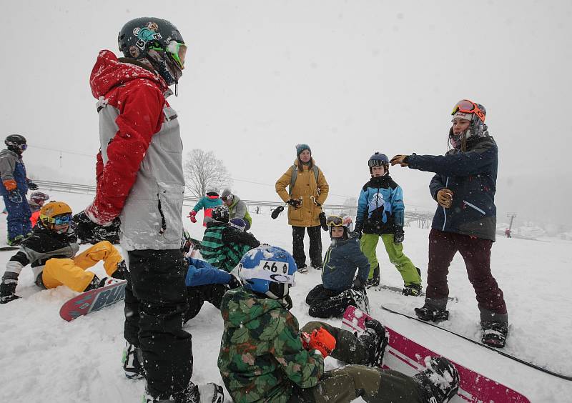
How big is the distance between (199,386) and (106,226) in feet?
3.98

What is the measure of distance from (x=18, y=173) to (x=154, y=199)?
670cm

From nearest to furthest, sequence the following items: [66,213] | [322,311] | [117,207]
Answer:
[117,207] → [322,311] → [66,213]

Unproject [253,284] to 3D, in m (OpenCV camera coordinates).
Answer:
(-0.22, 0.56, 1.81)

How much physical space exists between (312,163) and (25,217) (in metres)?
6.56

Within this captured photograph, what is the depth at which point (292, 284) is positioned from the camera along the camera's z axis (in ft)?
6.13

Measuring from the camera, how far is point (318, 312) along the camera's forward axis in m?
3.24

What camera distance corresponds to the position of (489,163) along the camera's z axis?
2.63 metres

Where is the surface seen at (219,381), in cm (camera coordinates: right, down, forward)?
(-52, 143, 213)

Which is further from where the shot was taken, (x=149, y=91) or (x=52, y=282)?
(x=52, y=282)

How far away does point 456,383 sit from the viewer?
1.84 m

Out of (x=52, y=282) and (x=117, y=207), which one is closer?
(x=117, y=207)

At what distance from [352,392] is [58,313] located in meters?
3.29

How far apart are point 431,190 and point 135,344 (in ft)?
11.0

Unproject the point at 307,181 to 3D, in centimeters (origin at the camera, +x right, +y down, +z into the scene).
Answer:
(44, -41, 541)

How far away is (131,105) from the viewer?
1.49 metres

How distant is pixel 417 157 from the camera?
2.74 metres

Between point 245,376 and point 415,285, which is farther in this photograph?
point 415,285

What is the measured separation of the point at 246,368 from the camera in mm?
1604

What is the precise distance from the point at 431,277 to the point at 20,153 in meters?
8.31

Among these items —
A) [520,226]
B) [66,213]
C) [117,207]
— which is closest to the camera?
[117,207]

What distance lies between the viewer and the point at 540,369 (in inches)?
84.3

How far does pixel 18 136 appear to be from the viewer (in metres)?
5.77
